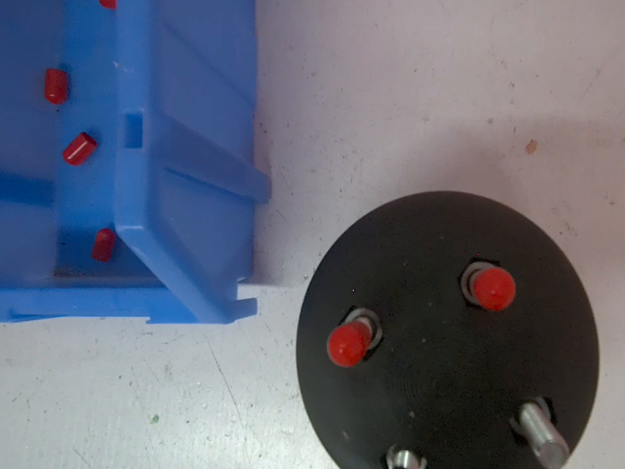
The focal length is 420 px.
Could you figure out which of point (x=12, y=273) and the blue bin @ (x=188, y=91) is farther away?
point (x=12, y=273)

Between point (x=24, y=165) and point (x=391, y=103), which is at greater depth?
point (x=24, y=165)

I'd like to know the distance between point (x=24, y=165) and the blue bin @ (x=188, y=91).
0.151 metres

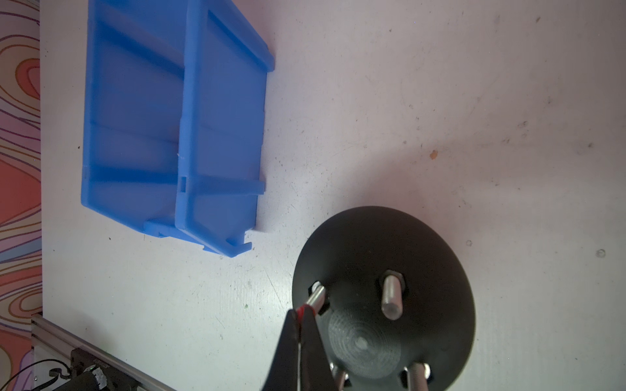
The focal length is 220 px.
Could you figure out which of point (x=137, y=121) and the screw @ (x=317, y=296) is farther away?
point (x=137, y=121)

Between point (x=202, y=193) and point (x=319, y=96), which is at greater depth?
point (x=319, y=96)

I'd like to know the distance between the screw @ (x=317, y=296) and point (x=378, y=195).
0.132 metres

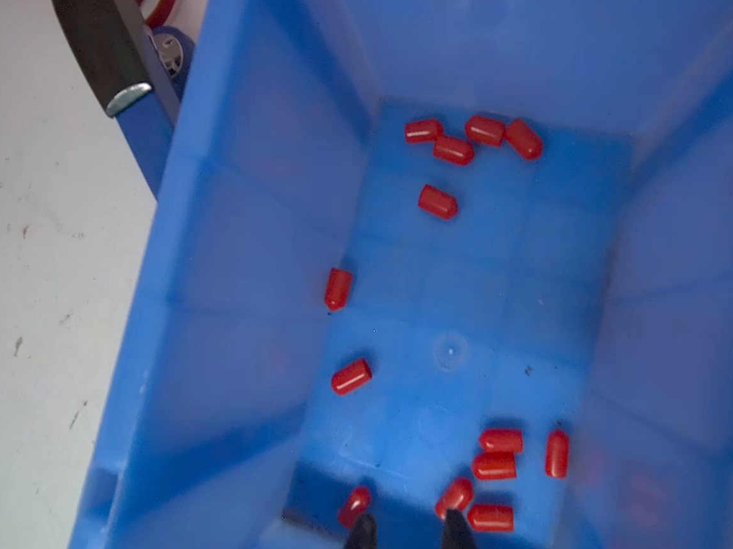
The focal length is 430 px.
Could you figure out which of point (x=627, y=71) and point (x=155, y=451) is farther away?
point (x=627, y=71)

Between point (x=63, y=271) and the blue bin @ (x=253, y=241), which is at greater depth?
point (x=63, y=271)

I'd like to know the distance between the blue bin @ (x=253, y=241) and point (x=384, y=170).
0.093 metres

